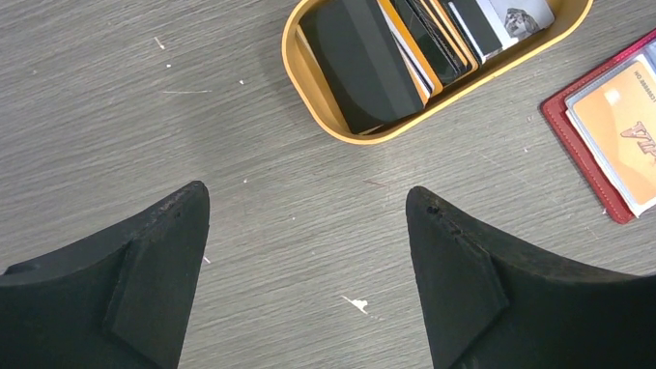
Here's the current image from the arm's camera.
are my fingertips right of the tan-gold credit card? Return a boolean. Answer: False
Determine whether the red card holder seen at column 553, row 108 must be displaced right or left in the image frame to align with the gripper. Answer: left
